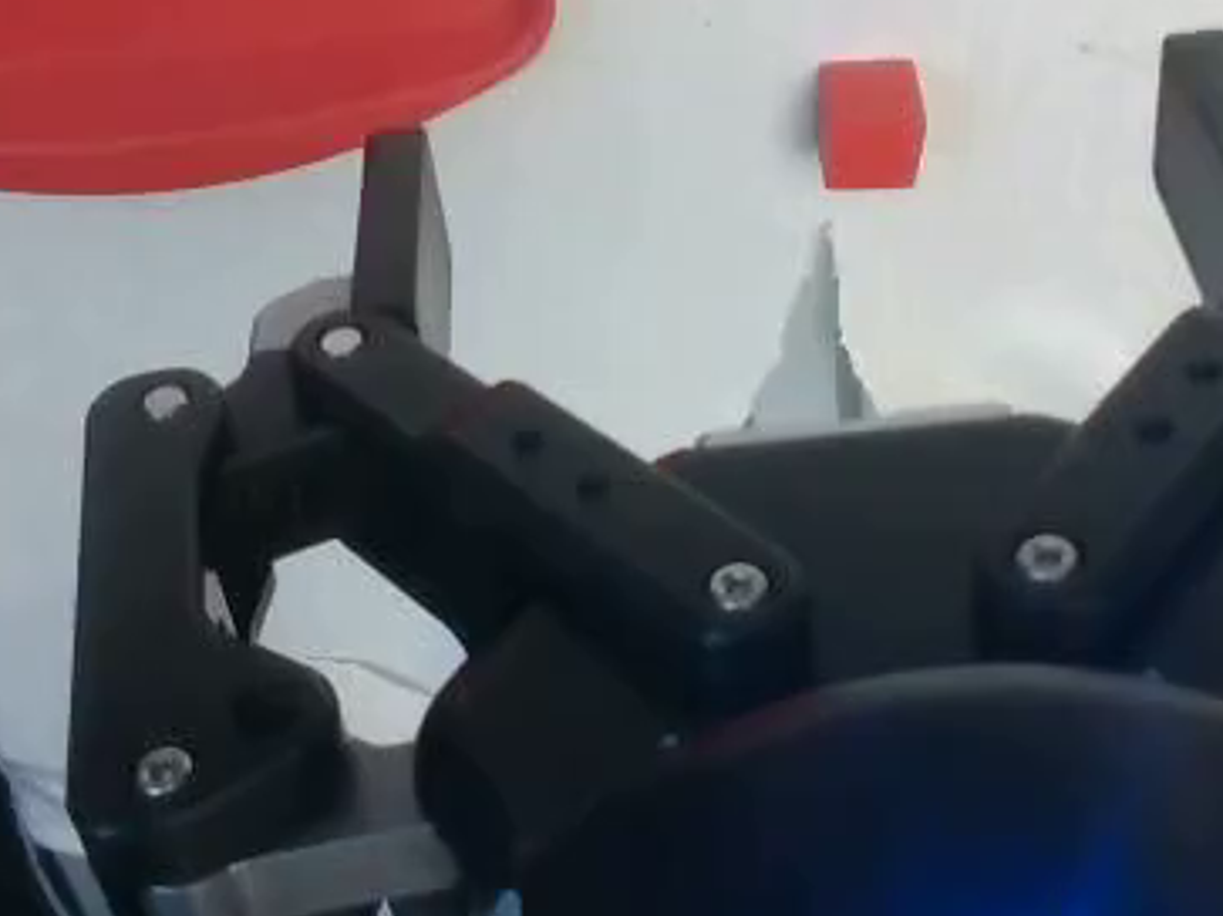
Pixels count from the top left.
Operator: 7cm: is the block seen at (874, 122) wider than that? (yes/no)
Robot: No.
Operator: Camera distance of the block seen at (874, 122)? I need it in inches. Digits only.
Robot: 24.6
